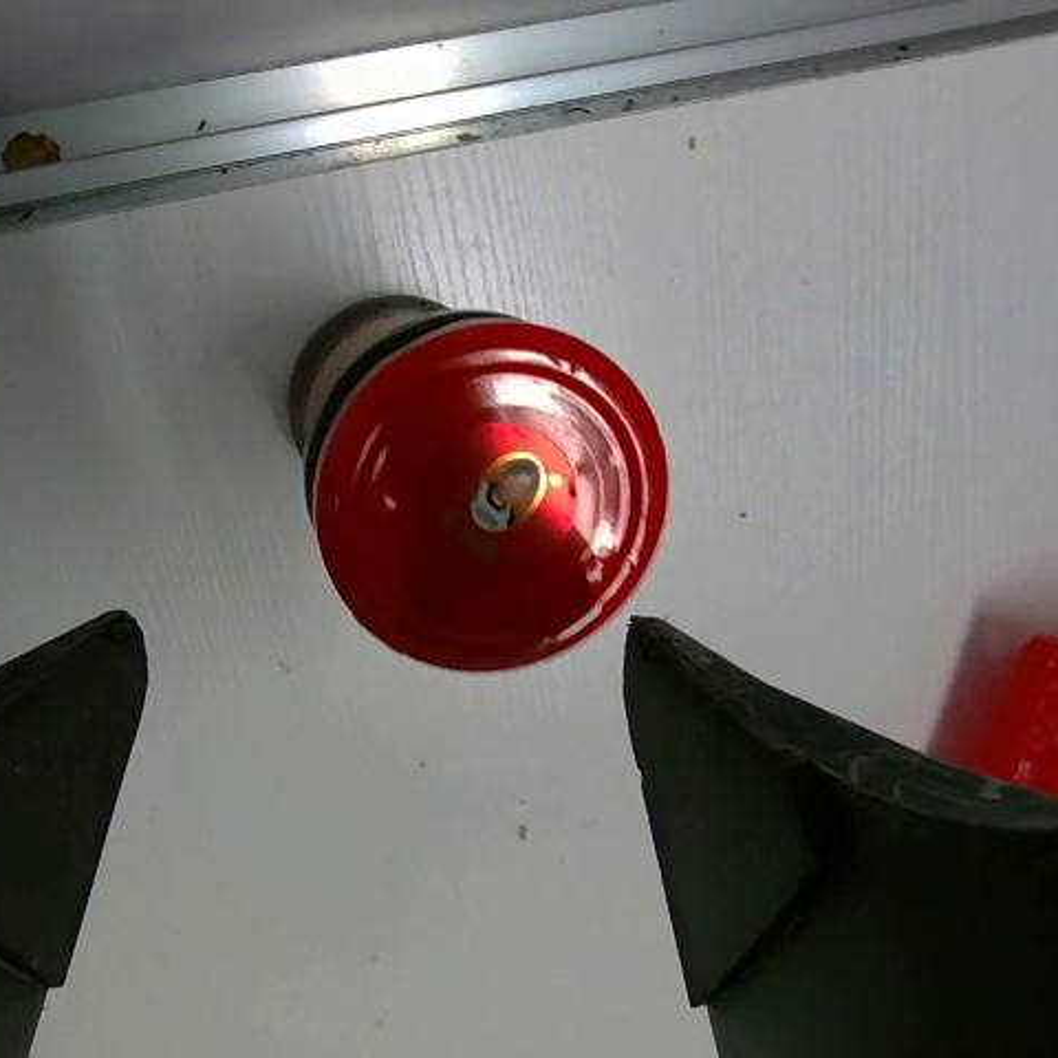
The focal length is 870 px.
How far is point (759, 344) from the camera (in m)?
0.300
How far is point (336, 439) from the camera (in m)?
0.150
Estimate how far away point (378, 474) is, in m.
0.151
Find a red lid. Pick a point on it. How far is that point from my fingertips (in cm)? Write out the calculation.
Where the fingertips would meet: pixel (379, 634), depth: about 14.9 cm
Red lid: pixel (488, 501), depth: about 15.3 cm
Forward = object depth - fingertip depth = 15.3 - 14.9 = 0.4 cm
Right of the fingertips: about 1.9 cm
Down from the fingertips: about -2.3 cm
Straight-line distance = sqrt(forward^2 + right^2 + down^2) = sqrt(0.4^2 + 1.9^2 + (-2.3)^2) = 3.0 cm
